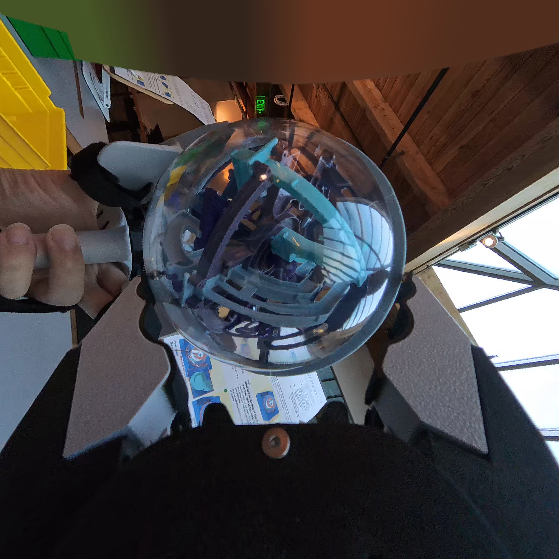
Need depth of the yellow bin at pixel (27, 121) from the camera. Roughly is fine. About 46cm
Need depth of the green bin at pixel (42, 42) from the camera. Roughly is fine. About 51cm
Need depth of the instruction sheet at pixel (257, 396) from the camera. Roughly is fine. About 53cm
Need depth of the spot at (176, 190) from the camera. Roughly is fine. About 12cm
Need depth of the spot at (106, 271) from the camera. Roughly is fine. About 18cm
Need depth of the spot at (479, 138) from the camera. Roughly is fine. About 202cm
